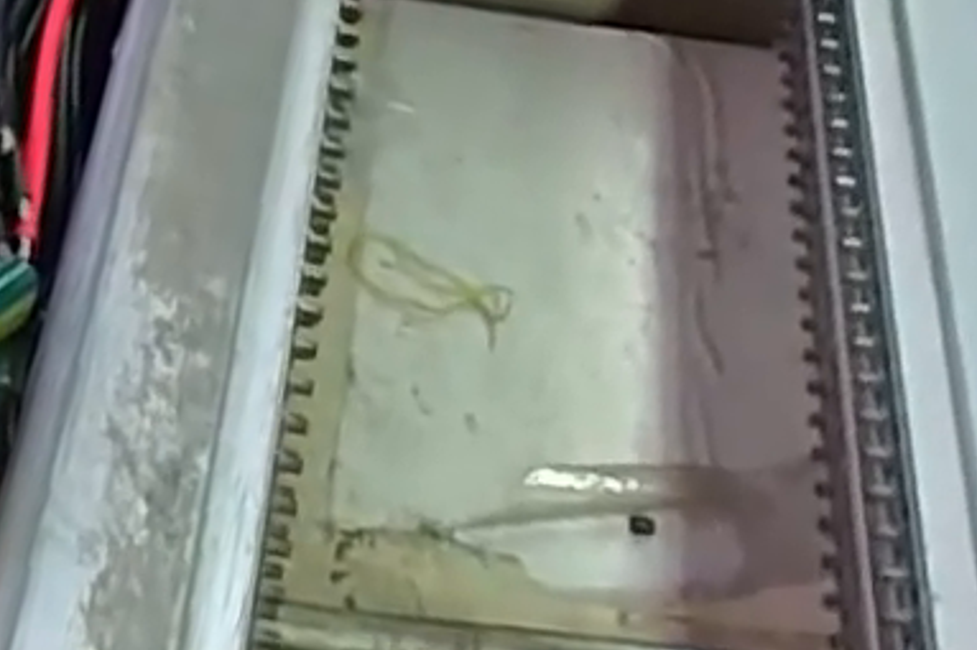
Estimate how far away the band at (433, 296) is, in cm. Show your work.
Edges: (352, 253), (506, 320)
Real span: about 5.1 cm
Span in pixels = sqrt((506 - 352)^2 + (320 - 253)^2) = 168 px
Focal length: about 1500 px
Depth = focal length * real span / span in pixels = 1500 * 5.1 / 168 = 45.5 cm
